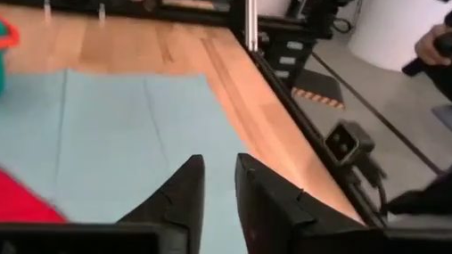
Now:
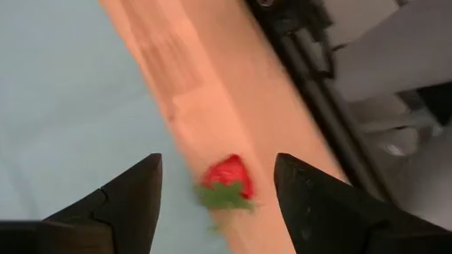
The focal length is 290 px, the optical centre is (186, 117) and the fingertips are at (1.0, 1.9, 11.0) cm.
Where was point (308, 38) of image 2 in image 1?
[368, 186]
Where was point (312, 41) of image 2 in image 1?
[371, 188]
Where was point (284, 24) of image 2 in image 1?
[350, 177]
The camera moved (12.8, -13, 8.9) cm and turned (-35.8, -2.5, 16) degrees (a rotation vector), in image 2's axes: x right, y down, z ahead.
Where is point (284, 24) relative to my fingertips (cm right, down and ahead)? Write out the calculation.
In image 1: (350, 177)
Lens distortion: small
Corrected for the turn = (350, 177) rotated by (35.8, 2.5, -16) degrees = (374, -72)
Shift in y = -72 - 24 = -96 px
Pixels from centre = -72 - 117 = -189 px
Depth = (focal length * move down - pixels from centre * move ahead) / shift = (290 * (-13) - (-189) * 8.9) / (-96) = (-3770 - (-1682.1)) / (-96) = -2087.9 / (-96) = 21.7 cm
Right of the camera: about 7.5 cm
Down from the camera: about -7.1 cm
From the fingertips = (right, down, depth) - fingertips = (7.5, -7.1, 21.7) - (1.0, 1.9, 11.0) = (6.5, -9.0, 10.7) cm
Is that point where the fingertips would close? no
